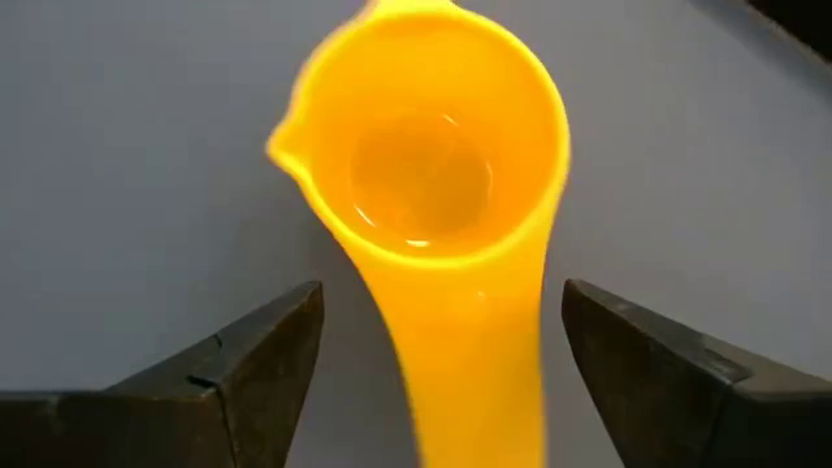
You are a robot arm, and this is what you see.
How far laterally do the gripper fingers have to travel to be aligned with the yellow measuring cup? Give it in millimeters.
left 9

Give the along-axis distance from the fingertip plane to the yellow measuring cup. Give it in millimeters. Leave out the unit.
33

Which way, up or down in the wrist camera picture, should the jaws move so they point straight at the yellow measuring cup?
up

